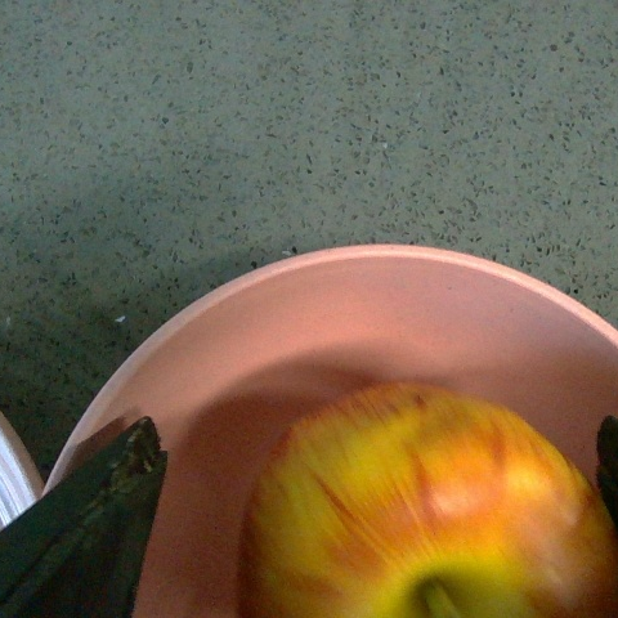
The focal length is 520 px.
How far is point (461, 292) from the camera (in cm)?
11.5
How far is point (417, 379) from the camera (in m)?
0.14
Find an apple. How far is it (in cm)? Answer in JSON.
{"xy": [410, 501], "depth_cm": 7.8}
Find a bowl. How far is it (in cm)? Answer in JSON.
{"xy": [316, 327], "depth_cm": 12.3}
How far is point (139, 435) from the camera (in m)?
0.09
